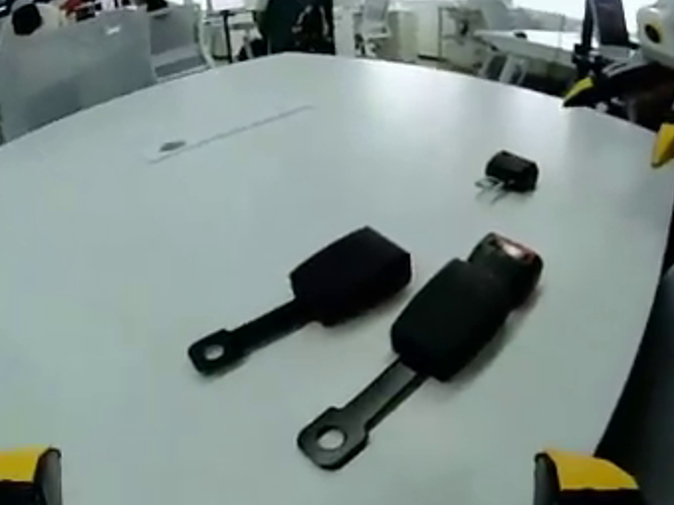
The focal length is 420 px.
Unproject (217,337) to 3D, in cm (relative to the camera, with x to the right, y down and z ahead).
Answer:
(-7.6, 5.5, 25.7)

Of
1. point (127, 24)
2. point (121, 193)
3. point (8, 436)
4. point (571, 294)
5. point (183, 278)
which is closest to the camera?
point (8, 436)

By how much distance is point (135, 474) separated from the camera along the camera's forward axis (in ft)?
0.610

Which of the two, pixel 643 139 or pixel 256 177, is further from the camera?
pixel 643 139

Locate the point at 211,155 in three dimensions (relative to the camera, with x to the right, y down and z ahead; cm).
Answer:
(-16.7, -13.1, 53.5)

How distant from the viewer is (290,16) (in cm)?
259.7

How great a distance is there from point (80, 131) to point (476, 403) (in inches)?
33.83

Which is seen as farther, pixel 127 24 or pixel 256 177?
pixel 127 24

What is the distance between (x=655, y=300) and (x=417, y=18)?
4.866 meters

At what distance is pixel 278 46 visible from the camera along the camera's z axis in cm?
269.2

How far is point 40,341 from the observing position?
10.38 inches

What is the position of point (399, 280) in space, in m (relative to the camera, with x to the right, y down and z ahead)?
(0.044, 0.020, 0.296)

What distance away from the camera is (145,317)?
0.287 metres

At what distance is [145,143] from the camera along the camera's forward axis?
611mm

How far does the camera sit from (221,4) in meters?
3.211

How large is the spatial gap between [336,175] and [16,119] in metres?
0.960

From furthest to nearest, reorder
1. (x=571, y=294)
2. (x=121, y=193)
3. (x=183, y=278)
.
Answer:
(x=121, y=193) > (x=183, y=278) > (x=571, y=294)

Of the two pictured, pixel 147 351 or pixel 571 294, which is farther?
pixel 571 294

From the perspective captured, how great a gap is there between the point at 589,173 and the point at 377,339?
0.389m

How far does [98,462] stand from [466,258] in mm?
301

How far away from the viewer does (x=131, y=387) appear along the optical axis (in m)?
0.235

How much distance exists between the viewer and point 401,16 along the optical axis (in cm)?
414.9

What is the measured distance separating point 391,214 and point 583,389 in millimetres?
232
